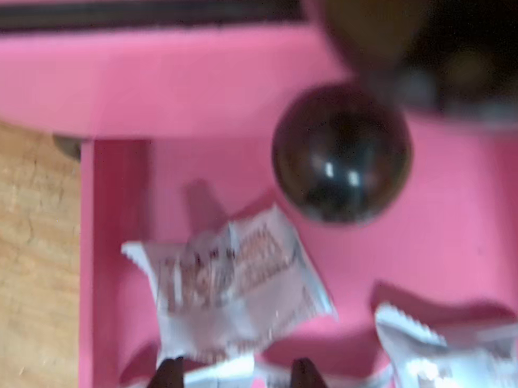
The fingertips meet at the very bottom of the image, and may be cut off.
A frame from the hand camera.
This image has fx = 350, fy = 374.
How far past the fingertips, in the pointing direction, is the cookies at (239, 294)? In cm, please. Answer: 4.4
